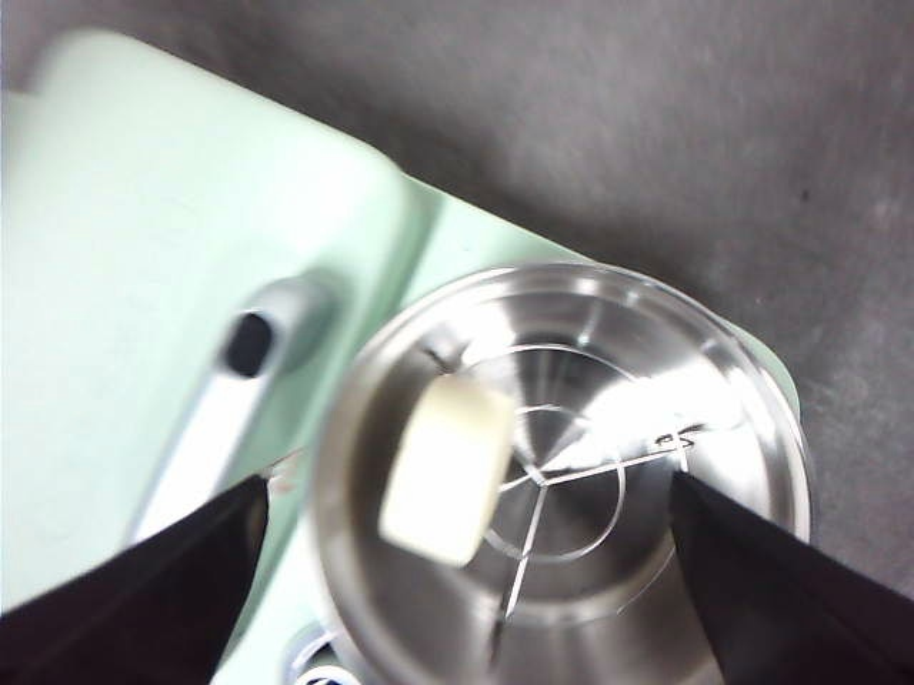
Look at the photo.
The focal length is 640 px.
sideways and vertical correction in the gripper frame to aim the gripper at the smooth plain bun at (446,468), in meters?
left 0.008 m, down 0.043 m
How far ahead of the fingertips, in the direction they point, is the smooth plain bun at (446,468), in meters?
0.076 m
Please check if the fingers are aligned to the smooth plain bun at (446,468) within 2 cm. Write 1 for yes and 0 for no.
0
